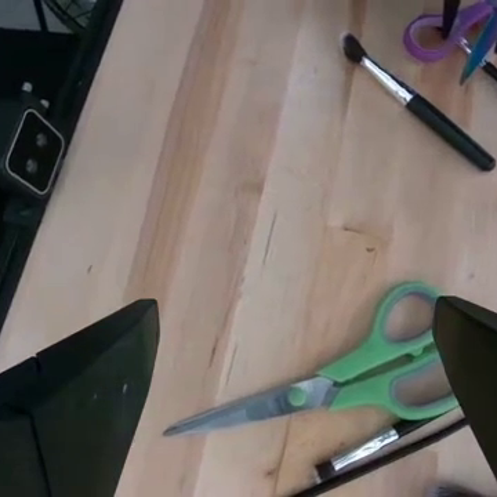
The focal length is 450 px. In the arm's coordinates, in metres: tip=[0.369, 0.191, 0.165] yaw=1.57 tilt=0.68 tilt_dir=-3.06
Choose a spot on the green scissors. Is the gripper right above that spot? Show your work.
Green scissors: pixel (380, 366)
Where the gripper would land: (304, 364)
Offset right in the picture ≈ 0.044 m
Offset up in the picture ≈ -0.002 m
Picture right, in the arm's axes = (cos(yaw), sin(yaw)) = (cos(1.57), sin(1.57)) = (0.001, 1.000)
Picture up, in the arm's axes = (-sin(yaw), cos(yaw)) = (-1.000, 0.001)
Move = offset right * picture right + offset up * picture up = 0.044 * (0.001, 1.000) + (-0.002) * (-1.000, 0.001) = (0.002, 0.044) m
New position = tip + move = (0.369, 0.191) + (0.002, 0.044) = (0.371, 0.235) m
Distance to move = sqrt(0.002^2 + 0.044^2) = 0.044 m
Lined up (within 0.02 m)? 0.044 >= 0.02, so no
